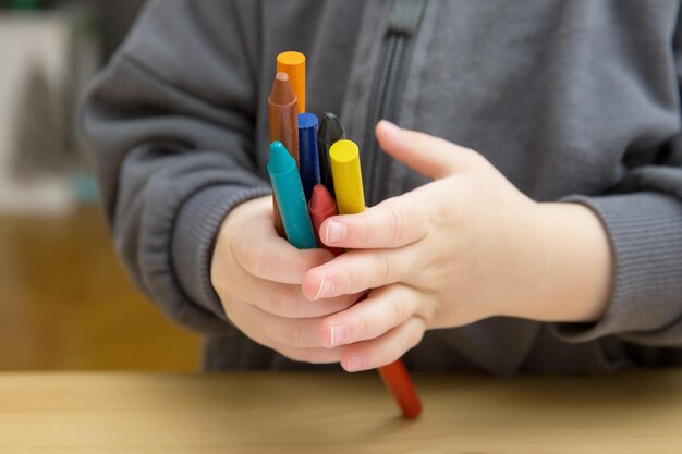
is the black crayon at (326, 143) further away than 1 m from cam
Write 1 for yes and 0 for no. 0
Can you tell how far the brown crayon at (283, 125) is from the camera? Around 0.451 m.
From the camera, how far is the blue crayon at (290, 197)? Around 0.455 m.
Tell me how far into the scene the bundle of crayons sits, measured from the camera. Around 0.467 m.
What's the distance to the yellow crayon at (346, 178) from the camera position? Around 0.455 m.
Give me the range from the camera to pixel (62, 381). Around 0.598 m.
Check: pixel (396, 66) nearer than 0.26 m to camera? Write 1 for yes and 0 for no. 0
